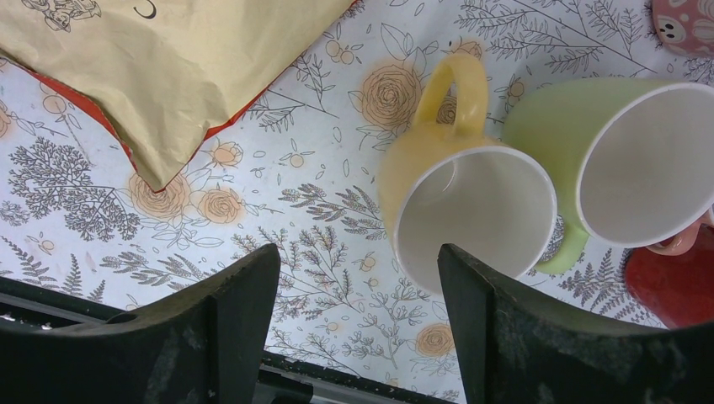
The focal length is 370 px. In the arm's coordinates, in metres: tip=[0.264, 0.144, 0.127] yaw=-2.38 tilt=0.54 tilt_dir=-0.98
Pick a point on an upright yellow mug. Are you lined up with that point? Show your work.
Upright yellow mug: at (455, 210)
Going straight down, the gripper lands at: (343, 175)
Error right in the picture ≈ 0.076 m
Error up in the picture ≈ -0.022 m
Picture right, in the arm's axes = (cos(yaw), sin(yaw)) = (cos(-2.38), sin(-2.38)) = (-0.724, -0.690)
Picture up, in the arm's axes = (-sin(yaw), cos(yaw)) = (0.690, -0.724)
Move = error right × picture right + error up × picture up = 0.076 × (-0.724, -0.690) + (-0.022) × (0.690, -0.724) = (-0.070, -0.037) m
Target = tip + move = (0.264, 0.144) + (-0.070, -0.037) = (0.194, 0.107) m
Length of the move = √((-0.070)² + (-0.037)²) = 0.079 m
Lined up (within 0.02 m)? 0.079 ≥ 0.02, so no
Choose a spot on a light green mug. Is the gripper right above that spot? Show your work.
Light green mug: at (623, 160)
Going straight down, the gripper lands at: (343, 175)
Error right in the picture ≈ 0.171 m
Error up in the picture ≈ 0.019 m
Picture right, in the arm's axes = (cos(yaw), sin(yaw)) = (cos(-2.38), sin(-2.38)) = (-0.724, -0.690)
Picture up, in the arm's axes = (-sin(yaw), cos(yaw)) = (0.690, -0.724)
Move = error right × picture right + error up × picture up = 0.171 × (-0.724, -0.690) + 0.019 × (0.690, -0.724) = (-0.111, -0.132) m
Target = tip + move = (0.264, 0.144) + (-0.111, -0.132) = (0.153, 0.012) m
Length of the move = √((-0.111)² + (-0.132)²) = 0.172 m
Lined up (within 0.02 m)? 0.172 ≥ 0.02, so no
